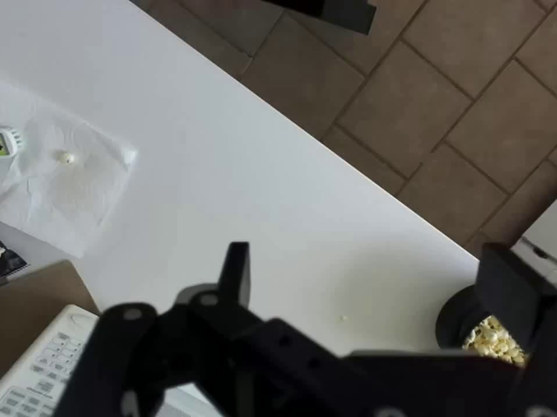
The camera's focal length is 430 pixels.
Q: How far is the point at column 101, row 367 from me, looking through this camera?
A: About 8.9cm.
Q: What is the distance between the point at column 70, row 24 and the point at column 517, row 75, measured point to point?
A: About 123.4cm, straight-line.
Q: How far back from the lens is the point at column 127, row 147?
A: I'd estimate 58.4cm.
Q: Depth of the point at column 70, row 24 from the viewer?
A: I'd estimate 53.9cm.
